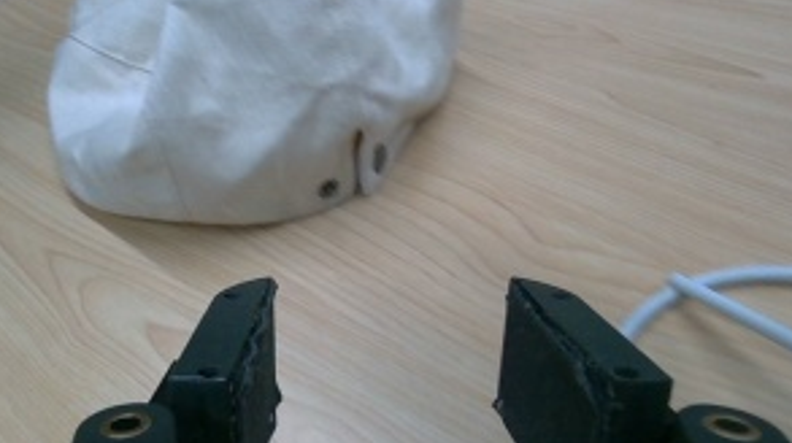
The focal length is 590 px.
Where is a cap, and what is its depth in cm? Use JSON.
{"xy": [250, 76], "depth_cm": 21.6}
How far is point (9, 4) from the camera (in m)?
0.44
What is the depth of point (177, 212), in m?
0.25
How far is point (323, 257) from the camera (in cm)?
24.1
